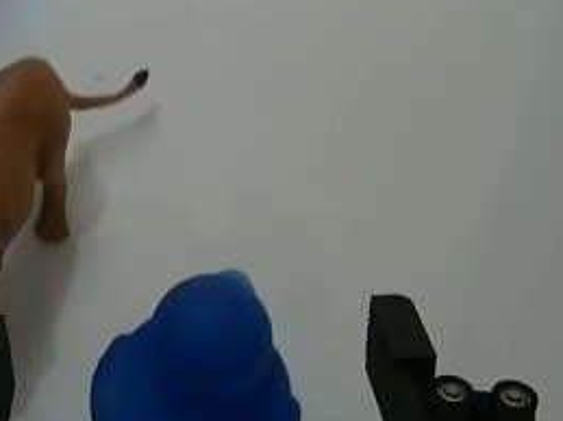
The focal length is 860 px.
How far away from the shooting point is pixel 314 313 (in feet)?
0.754

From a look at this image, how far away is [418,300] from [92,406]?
0.091 m

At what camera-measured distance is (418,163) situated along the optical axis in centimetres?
26.3

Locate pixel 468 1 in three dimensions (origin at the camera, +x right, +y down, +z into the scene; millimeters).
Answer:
(66, -75, 308)

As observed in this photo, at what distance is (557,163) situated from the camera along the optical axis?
0.269m

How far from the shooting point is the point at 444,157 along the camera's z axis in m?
0.265

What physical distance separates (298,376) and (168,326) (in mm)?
58

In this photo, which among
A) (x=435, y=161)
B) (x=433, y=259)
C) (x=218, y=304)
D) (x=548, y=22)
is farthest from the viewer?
(x=548, y=22)

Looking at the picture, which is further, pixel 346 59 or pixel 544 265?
pixel 346 59

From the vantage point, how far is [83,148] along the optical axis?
9.89 inches

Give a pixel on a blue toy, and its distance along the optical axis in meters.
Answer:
(194, 402), 0.174 meters

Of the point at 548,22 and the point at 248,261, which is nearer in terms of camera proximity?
the point at 248,261

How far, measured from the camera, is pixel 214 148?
0.257 meters

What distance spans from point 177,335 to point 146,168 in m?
0.091

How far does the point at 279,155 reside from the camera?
0.847ft

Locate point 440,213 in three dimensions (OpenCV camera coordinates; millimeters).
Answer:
(44, 0, 253)

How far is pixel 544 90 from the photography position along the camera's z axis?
28.6 cm
